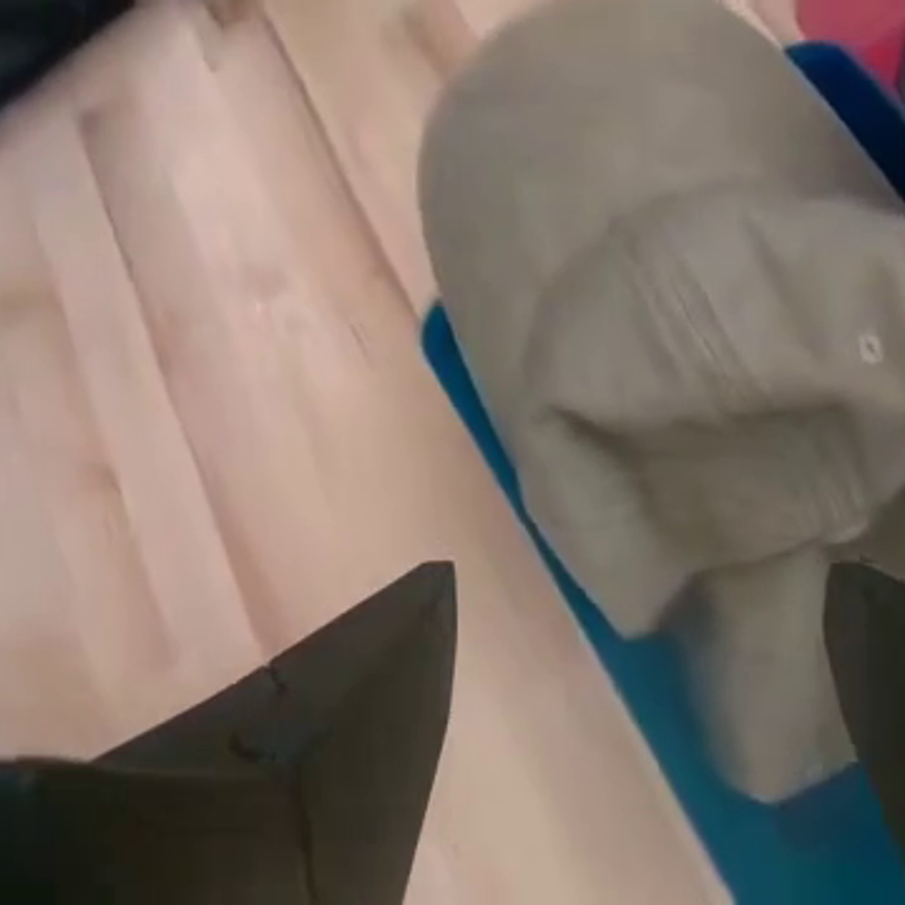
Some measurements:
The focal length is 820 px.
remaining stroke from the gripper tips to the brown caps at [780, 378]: 110 millimetres
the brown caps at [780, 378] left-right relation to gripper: right
